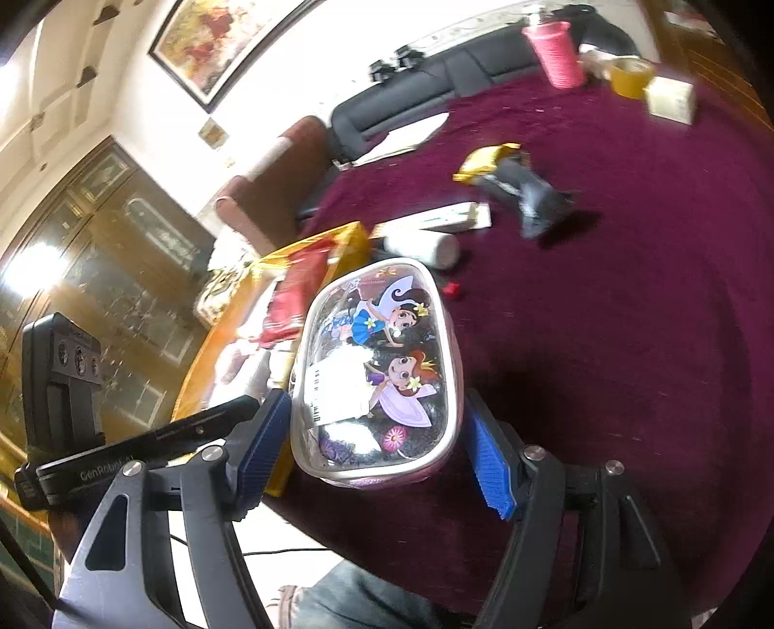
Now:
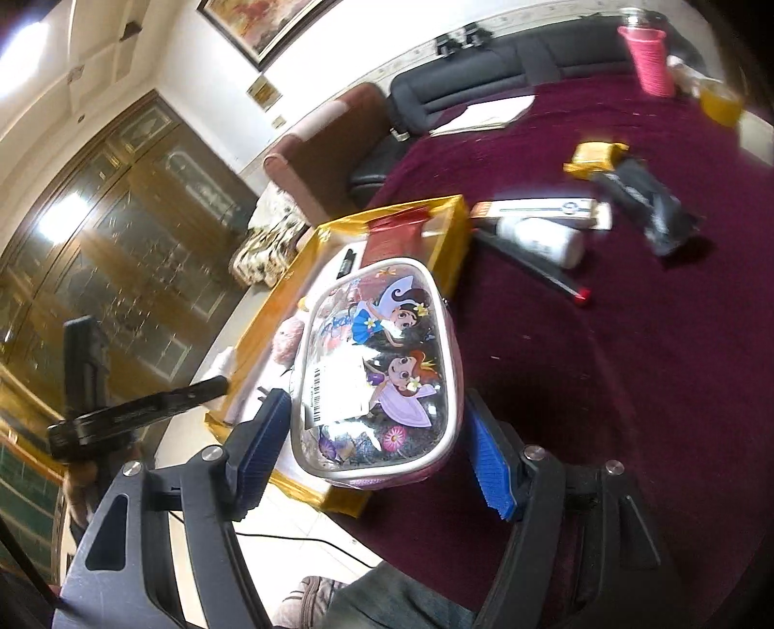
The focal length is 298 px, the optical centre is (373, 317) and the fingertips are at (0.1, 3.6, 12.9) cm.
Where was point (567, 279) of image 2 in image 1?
[441, 278]
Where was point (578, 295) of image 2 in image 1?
[447, 290]
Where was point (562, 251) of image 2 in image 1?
[433, 255]
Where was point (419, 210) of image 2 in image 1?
[326, 240]
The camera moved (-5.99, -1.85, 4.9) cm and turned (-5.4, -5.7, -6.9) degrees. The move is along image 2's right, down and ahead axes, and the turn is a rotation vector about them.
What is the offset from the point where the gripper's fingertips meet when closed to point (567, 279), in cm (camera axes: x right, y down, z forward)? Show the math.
Same point in image 1: (441, 278)
Lens distortion: too large to triangulate
Estimated depth ≈ 18.8 cm
Right of the camera ≈ 14.6 cm
Down from the camera ≈ -2.8 cm
Offset = (right, down, depth) − fingertips = (14.6, -2.8, 18.8) − (0.1, 3.6, 12.9) = (14.5, -6.4, 5.9) cm
Between the fingers? no
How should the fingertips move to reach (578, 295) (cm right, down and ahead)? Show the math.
Same point in image 1: (447, 290)
Lens distortion: too large to triangulate
Estimated depth ≈ 17.7 cm
Right of the camera ≈ 14.8 cm
Down from the camera ≈ -1.6 cm
Offset = (right, down, depth) − fingertips = (14.8, -1.6, 17.7) − (0.1, 3.6, 12.9) = (14.7, -5.2, 4.8) cm
Between the fingers? no
